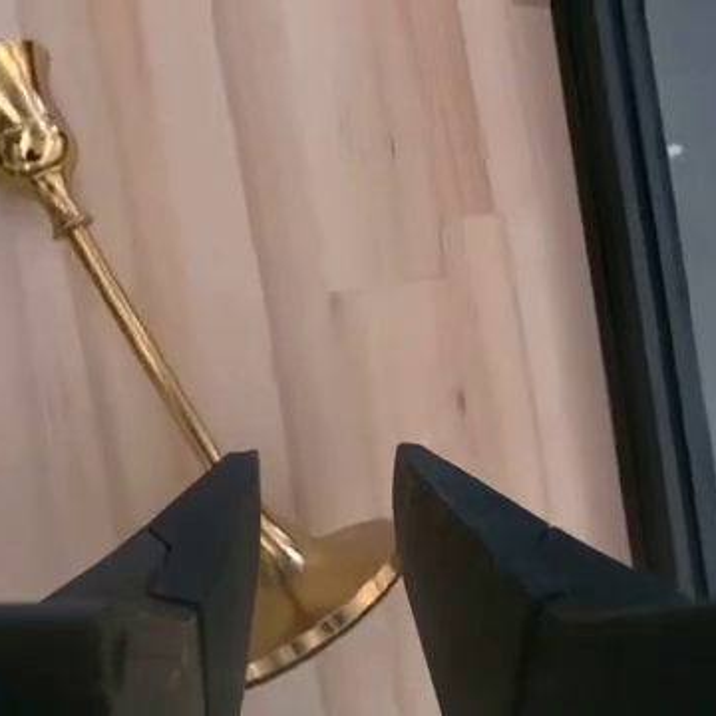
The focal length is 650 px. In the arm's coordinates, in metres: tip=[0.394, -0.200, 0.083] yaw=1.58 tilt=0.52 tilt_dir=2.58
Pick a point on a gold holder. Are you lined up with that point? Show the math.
Gold holder: at (345, 585)
Spot straight below the gripper: (215, 443)
Offset right in the picture ≈ 0.016 m
Offset up in the picture ≈ -0.028 m
Picture right, in the arm's axes = (cos(yaw), sin(yaw)) = (cos(1.58), sin(1.58)) = (-0.009, 1.000)
Picture up, in the arm's axes = (-sin(yaw), cos(yaw)) = (-1.000, -0.009)
Move = offset right × picture right + offset up × picture up = 0.016 × (-0.009, 1.000) + (-0.028) × (-1.000, -0.009) = (0.028, 0.016) m
Target = tip + move = (0.394, -0.200) + (0.028, 0.016) = (0.422, -0.184) m
Distance to move = √(0.028² + 0.016²) = 0.032 m
Lined up (within 0.02 m)? 0.032 ≥ 0.02, so no
